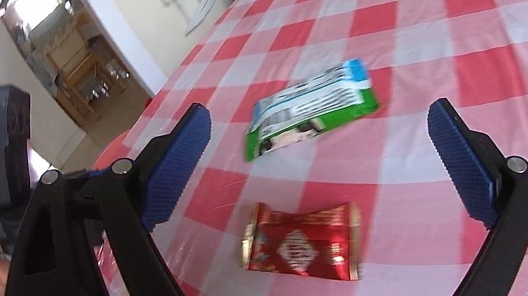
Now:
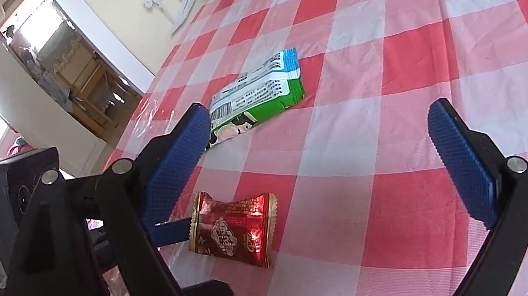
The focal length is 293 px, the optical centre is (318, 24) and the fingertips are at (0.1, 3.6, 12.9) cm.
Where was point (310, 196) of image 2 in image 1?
[397, 204]
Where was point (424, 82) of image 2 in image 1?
[498, 96]
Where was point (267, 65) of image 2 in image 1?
[331, 74]
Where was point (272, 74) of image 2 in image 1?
[341, 83]
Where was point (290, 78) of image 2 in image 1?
[361, 87]
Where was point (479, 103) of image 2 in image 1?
out of view
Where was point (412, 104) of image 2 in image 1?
[490, 115]
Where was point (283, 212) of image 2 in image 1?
[367, 221]
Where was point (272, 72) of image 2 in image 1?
[340, 81]
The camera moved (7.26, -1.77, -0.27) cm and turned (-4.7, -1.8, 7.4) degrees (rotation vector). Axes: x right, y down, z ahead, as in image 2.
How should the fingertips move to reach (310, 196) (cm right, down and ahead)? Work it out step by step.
Same point in image 1: (397, 204)
Lens distortion: too large to triangulate
Estimated depth ≈ 16.3 cm
Right of the camera ≈ -0.5 cm
Down from the camera ≈ 11.0 cm
From the fingertips = (right, down, depth) - fingertips = (-0.5, 11.0, 16.3) - (0.1, 3.6, 12.9) = (-0.6, 7.4, 3.4) cm
Between the fingers? no
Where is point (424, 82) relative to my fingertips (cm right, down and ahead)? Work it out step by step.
Same point in image 1: (498, 96)
Lens distortion: too large to triangulate
Estimated depth ≈ 18.1 cm
Right of the camera ≈ 7.0 cm
Down from the camera ≈ 3.8 cm
From the fingertips = (right, down, depth) - fingertips = (7.0, 3.8, 18.1) - (0.1, 3.6, 12.9) = (6.9, 0.2, 5.2) cm
Between the fingers? no
